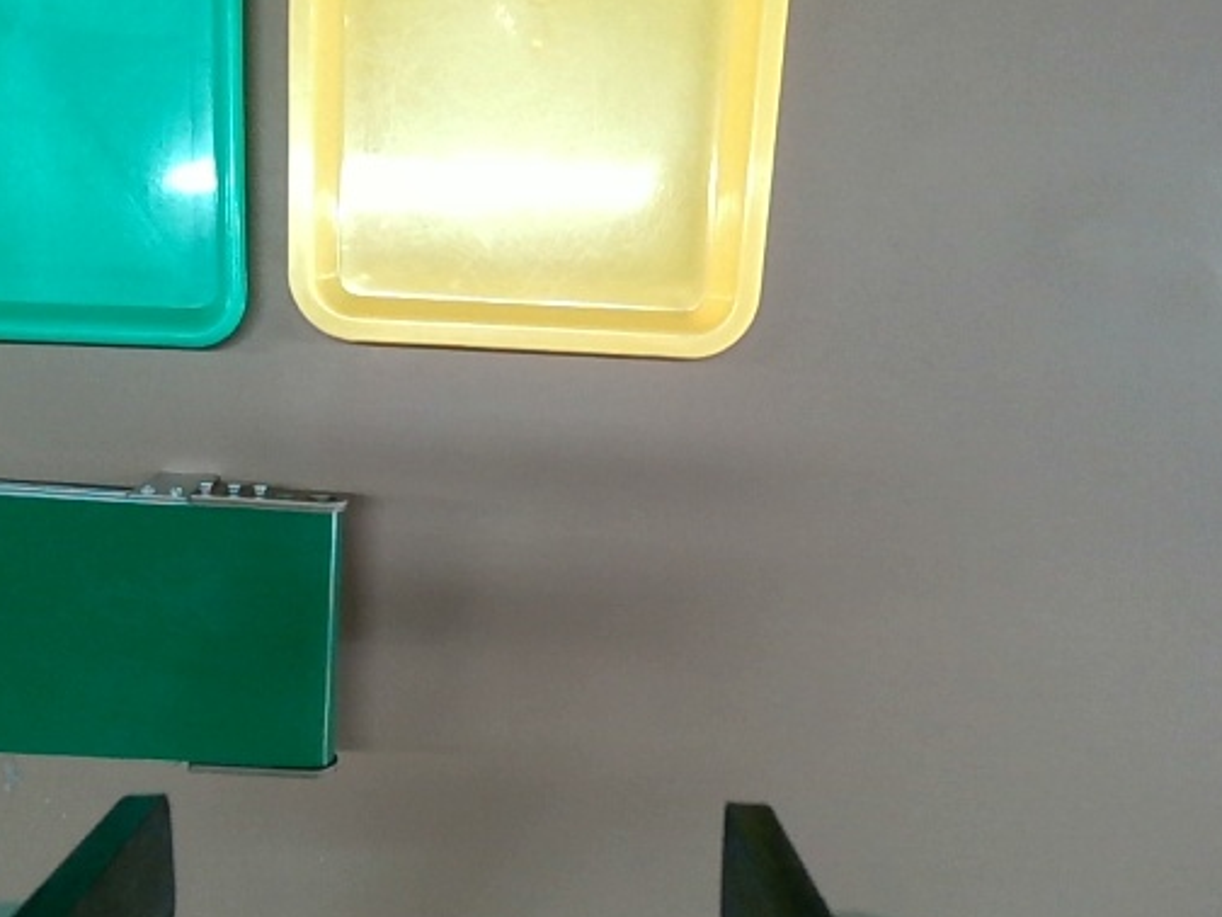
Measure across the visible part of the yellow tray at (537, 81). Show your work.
Actual span ≈ 26.3 cm
Edges: (292, 127), (774, 127)
Span in the image = 774 - 292 = 482 px
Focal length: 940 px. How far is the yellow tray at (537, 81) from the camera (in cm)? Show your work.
Distance = focal length × actual span / span in the image = 940 × 26.3 / 482 = 51.3 cm
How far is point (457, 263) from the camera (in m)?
0.55
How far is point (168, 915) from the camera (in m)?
0.15
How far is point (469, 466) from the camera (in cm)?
56.5
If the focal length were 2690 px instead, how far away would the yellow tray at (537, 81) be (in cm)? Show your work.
Distance = focal length × actual span / span in the image = 2690 × 26.3 / 482 = 146.8 cm
